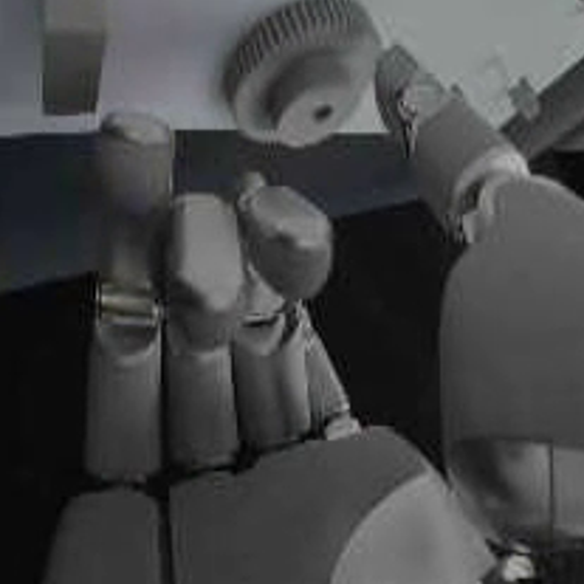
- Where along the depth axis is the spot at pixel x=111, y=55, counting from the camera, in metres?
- ~0.096 m
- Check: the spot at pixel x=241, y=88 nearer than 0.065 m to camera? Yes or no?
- no
